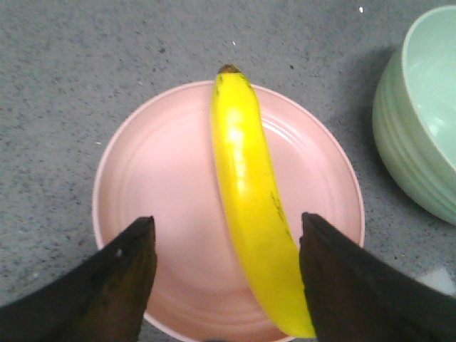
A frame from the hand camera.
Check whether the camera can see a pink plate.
yes
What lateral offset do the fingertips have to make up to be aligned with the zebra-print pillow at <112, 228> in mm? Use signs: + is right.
not found
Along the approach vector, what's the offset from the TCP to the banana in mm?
94
